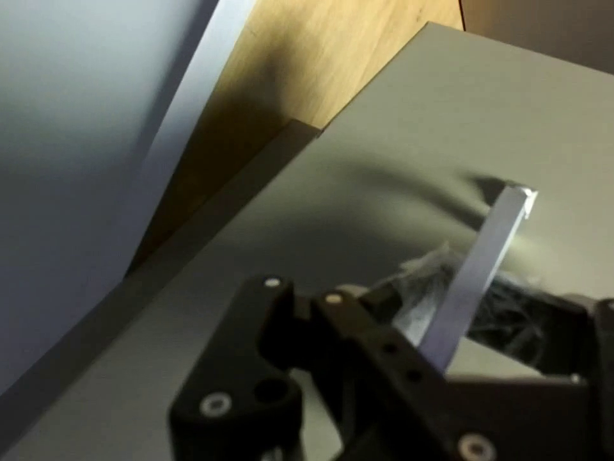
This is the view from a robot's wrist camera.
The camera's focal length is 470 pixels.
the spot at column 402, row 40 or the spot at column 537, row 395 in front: The spot at column 537, row 395
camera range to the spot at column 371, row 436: 8.1 centimetres
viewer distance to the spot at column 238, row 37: 32.8 centimetres
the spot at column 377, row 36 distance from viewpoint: 50.2 centimetres
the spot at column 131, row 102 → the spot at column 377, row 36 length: 28.5 centimetres
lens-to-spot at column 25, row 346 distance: 35.5 centimetres
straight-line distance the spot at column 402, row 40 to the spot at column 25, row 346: 49.6 centimetres
